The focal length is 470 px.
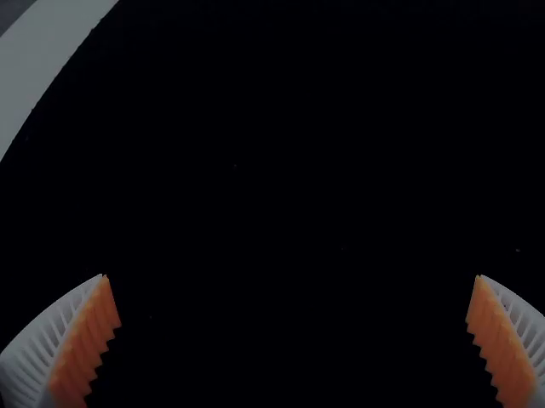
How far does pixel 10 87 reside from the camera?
35.5 centimetres

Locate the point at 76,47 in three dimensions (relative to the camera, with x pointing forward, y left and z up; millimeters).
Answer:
(385, 217, 162)

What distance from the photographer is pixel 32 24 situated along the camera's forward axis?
45.6 cm

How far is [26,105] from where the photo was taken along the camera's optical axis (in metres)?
0.328

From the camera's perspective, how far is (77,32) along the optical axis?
408 millimetres

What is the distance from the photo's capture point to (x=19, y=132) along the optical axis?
0.285m

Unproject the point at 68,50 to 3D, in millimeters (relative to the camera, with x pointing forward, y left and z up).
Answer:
(383, 225, 159)

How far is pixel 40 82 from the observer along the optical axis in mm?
351

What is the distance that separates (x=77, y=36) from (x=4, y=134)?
153 millimetres

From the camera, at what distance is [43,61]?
0.377m

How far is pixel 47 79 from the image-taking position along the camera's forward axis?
1.154 ft

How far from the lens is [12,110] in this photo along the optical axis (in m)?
0.327

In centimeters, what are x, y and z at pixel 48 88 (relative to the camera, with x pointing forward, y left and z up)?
(31.7, 20.2, 10.0)
